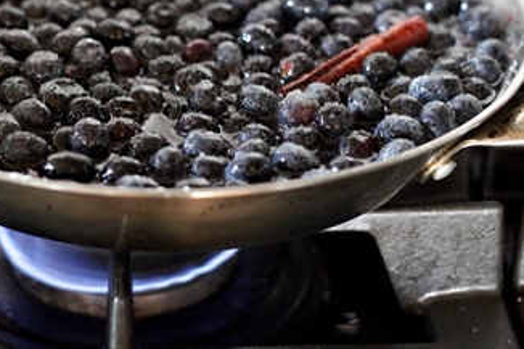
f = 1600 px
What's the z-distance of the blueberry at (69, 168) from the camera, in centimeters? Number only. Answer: 51.8
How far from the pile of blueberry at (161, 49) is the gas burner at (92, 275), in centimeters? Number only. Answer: 8.9
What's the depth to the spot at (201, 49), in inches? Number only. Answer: 23.5
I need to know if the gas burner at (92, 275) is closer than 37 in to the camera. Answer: Yes
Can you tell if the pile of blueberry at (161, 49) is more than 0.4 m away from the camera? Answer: Yes
